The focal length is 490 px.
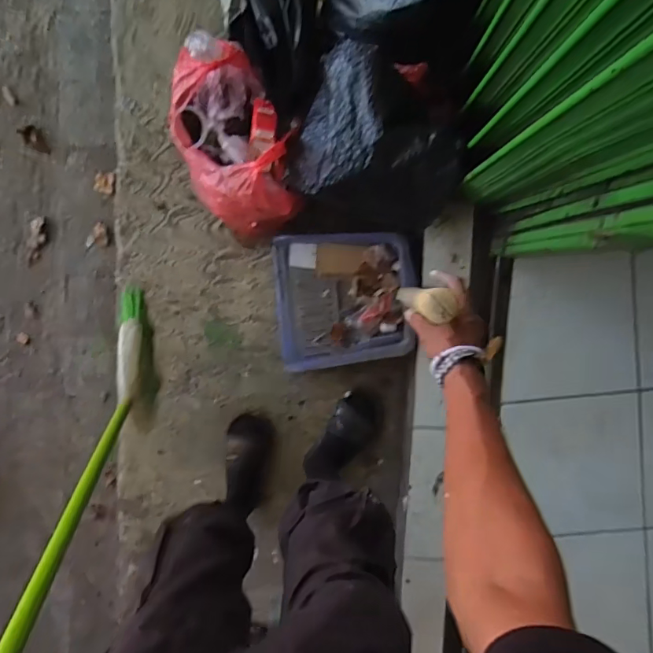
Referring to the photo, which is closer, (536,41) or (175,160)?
(536,41)

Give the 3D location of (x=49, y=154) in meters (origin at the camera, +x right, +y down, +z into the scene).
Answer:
(-0.660, -0.409, 1.172)

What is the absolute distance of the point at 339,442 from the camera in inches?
42.46

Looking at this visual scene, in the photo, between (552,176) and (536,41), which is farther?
(552,176)

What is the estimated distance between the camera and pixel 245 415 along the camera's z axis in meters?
1.14

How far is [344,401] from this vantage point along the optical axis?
3.757ft

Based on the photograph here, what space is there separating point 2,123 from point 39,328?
0.49m

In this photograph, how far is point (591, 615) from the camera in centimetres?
107.7

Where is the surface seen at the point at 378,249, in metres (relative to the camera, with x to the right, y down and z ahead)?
(0.114, -0.168, 1.070)

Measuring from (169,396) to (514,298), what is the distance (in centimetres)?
80.6

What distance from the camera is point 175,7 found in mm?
1086

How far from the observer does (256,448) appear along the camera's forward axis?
110.3cm

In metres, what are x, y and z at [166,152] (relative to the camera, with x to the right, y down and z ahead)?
(-0.362, -0.394, 1.113)

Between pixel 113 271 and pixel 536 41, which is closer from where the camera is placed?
pixel 536 41

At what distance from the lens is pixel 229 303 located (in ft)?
3.78

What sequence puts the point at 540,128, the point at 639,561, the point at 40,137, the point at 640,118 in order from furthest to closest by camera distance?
the point at 40,137 → the point at 639,561 → the point at 540,128 → the point at 640,118

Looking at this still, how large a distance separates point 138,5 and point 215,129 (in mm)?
445

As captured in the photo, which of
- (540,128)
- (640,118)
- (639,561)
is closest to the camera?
(640,118)

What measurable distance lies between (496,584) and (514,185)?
0.61 m

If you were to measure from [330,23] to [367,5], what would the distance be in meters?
0.14

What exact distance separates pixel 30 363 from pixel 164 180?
0.57 m

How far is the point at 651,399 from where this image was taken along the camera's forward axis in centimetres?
101.8

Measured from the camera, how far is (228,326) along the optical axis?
1.16 m
